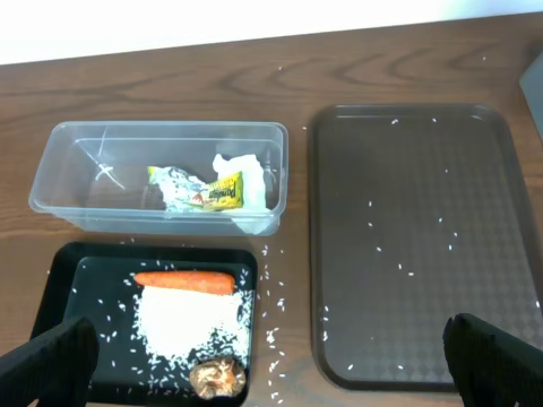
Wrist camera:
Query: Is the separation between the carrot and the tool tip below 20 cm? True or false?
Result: False
